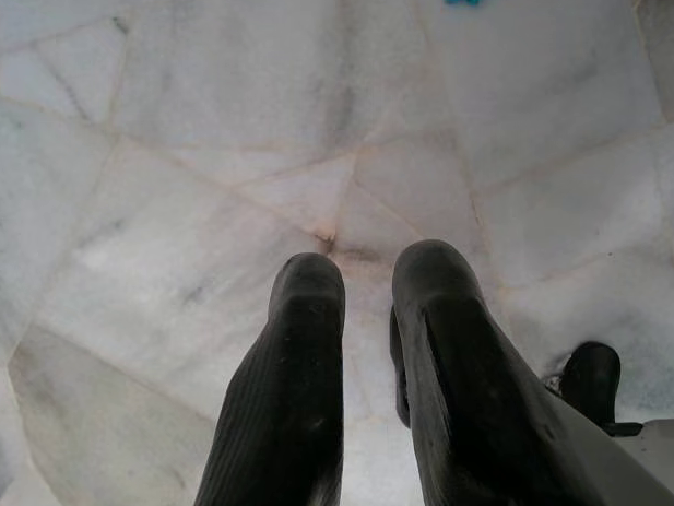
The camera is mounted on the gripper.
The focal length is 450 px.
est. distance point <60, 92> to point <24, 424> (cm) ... 53
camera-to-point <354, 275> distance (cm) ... 65
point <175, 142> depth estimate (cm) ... 67
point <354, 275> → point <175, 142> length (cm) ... 34
